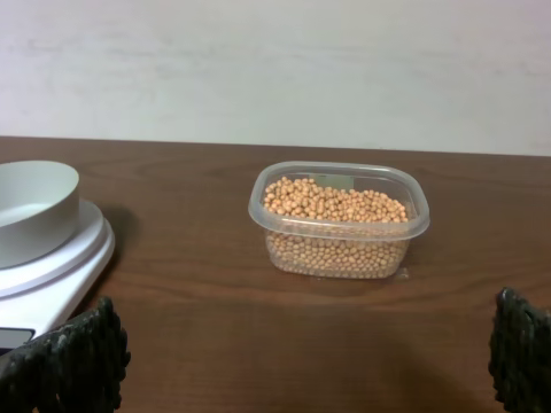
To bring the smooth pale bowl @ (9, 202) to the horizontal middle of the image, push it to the right.
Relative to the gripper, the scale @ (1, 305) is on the left.
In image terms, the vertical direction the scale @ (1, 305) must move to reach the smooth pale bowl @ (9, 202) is up.
